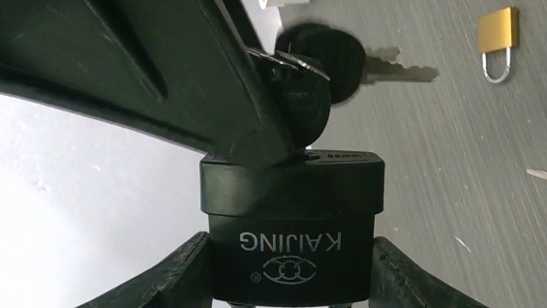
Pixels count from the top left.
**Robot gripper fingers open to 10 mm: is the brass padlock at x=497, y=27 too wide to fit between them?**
Yep

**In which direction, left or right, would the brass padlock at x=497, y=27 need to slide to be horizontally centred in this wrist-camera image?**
left

